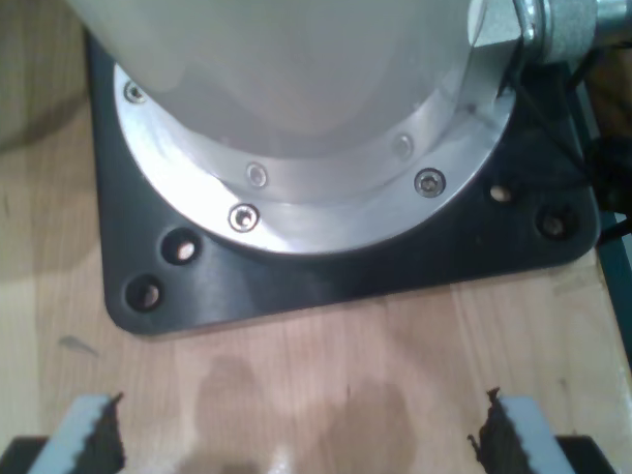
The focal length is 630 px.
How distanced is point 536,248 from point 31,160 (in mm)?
163

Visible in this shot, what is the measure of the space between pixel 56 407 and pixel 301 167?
10.4 centimetres

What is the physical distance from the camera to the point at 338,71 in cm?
11.9

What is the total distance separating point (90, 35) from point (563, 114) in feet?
0.512

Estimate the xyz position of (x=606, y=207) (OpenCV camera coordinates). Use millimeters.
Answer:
(85, -9, 185)

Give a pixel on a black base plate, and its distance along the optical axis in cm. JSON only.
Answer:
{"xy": [328, 277], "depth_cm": 18.7}

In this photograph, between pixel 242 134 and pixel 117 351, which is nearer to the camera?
pixel 242 134

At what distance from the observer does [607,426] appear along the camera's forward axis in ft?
0.570

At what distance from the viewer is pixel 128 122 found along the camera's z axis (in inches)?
7.59

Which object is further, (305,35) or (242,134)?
(242,134)

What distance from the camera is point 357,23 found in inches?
4.22

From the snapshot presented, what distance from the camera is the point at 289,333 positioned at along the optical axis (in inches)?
7.41

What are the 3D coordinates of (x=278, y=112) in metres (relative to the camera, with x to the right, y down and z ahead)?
(-0.008, -0.026, 0.130)

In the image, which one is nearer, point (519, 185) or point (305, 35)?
point (305, 35)

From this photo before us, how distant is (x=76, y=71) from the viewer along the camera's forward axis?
218 millimetres

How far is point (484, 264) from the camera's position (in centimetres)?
18.4

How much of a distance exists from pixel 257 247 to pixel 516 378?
8.2 centimetres

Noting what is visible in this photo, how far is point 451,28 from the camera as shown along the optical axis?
12.8cm
